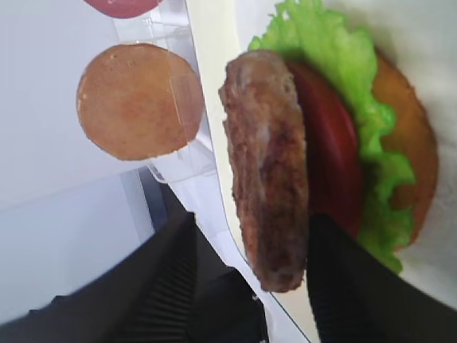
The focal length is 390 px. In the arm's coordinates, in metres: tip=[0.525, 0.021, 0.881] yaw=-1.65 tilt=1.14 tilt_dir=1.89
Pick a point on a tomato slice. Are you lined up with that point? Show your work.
Tomato slice: at (334, 161)
Where the gripper would land if lowered vertically: (258, 231)
Offset right in the picture ≈ -0.003 m
Offset up in the picture ≈ 0.016 m
Picture right, in the arm's axes = (cos(yaw), sin(yaw)) = (cos(-1.65), sin(-1.65)) = (-0.079, -0.997)
Picture up, in the arm's axes = (-sin(yaw), cos(yaw)) = (0.997, -0.079)
Move = offset right · picture right + offset up · picture up = -0.003 · (-0.079, -0.997) + 0.016 · (0.997, -0.079) = (0.016, 0.002) m
New position = tip + move = (0.525, 0.021) + (0.016, 0.002) = (0.541, 0.023) m
Distance to move = √(0.016² + 0.002²) = 0.016 m
Lined up (within 0.02 m)? 0.016 < 0.02, so yes
